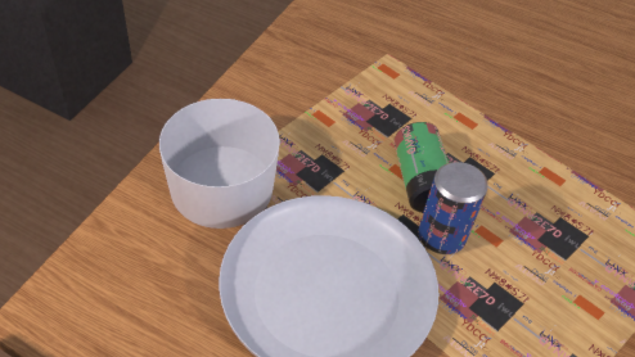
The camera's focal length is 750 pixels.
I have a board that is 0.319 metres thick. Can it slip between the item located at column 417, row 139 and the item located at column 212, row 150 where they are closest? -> no
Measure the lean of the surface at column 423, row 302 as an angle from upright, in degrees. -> 62
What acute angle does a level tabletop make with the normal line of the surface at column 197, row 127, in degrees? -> 4
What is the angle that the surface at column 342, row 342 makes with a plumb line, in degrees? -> 90
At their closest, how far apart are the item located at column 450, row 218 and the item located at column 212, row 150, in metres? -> 0.204
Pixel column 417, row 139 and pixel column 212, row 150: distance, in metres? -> 0.298
